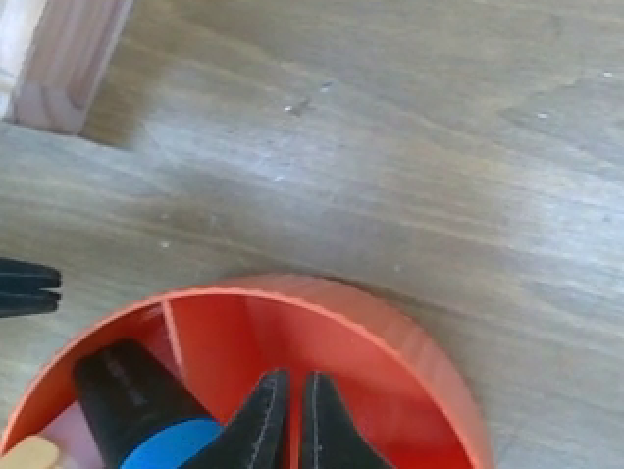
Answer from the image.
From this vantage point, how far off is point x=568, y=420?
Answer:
28.0 cm.
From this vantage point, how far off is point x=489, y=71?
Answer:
28.3 cm.
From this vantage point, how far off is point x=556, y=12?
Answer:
27.8 cm.
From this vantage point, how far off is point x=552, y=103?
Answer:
27.9 cm.
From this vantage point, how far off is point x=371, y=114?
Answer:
29.3 cm.
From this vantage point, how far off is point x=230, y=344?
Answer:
24.1 cm.
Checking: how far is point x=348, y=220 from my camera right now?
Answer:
29.5 cm.
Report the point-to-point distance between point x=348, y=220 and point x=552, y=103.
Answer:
8.5 cm.
